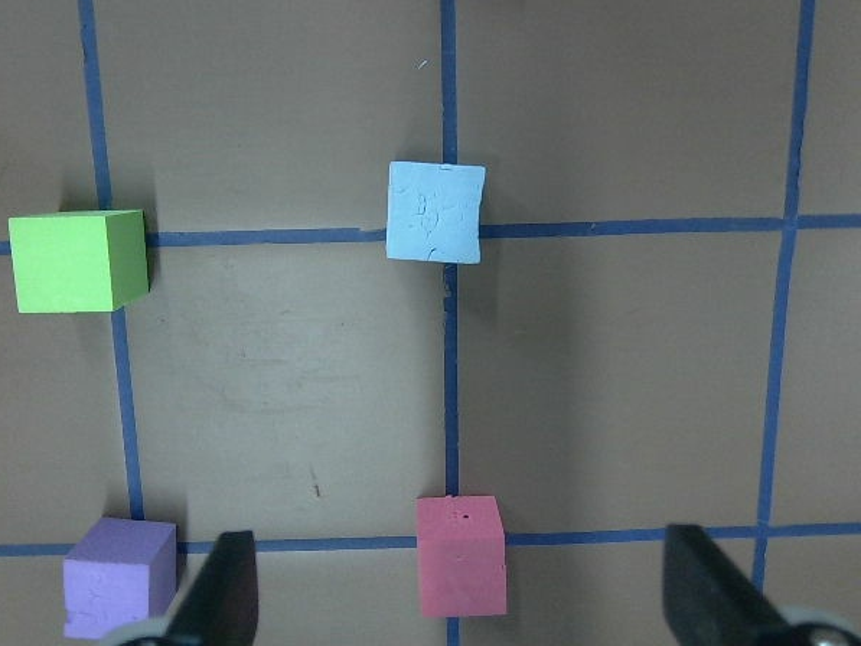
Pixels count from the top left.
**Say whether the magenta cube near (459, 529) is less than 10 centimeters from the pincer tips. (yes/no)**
No

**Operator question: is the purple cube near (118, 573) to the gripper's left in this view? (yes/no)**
Yes

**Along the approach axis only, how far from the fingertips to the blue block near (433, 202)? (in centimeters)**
26.2 centimeters

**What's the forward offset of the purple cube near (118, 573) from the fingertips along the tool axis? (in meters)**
0.281 meters

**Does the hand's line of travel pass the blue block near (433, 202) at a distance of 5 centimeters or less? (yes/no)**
No

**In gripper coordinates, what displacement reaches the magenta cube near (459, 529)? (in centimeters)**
2.4 centimeters right / 13.6 centimeters down / 29.5 centimeters forward

